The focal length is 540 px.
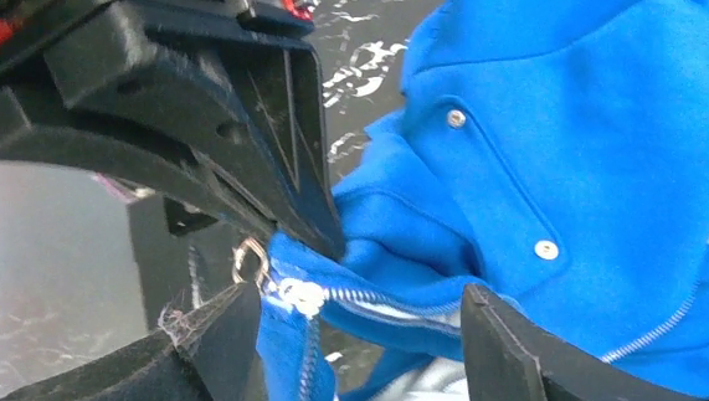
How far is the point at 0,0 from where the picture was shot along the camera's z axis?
0.374 feet

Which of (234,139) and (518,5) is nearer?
(234,139)

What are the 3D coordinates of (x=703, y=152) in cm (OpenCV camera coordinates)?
(19.8, -2.8, 29.5)

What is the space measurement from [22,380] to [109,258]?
140 millimetres

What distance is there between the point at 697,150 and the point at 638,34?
0.089 meters

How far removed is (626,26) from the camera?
0.344 metres

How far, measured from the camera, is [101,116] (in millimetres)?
136

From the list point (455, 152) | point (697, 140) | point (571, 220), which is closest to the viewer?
point (697, 140)

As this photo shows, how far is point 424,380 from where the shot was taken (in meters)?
0.378

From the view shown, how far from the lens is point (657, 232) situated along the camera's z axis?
30.8 centimetres

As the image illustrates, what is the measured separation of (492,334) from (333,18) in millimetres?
500

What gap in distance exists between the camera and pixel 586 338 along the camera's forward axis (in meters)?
0.316

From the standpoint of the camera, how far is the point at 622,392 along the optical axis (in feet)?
0.215

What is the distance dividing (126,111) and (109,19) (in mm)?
24

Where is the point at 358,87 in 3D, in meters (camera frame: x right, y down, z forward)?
(0.004, -0.105, 0.514)

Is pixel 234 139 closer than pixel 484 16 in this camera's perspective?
Yes

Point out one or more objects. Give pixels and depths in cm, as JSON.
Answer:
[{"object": "slider", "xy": [297, 297], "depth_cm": 17.8}]

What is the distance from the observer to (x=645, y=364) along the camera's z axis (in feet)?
1.060
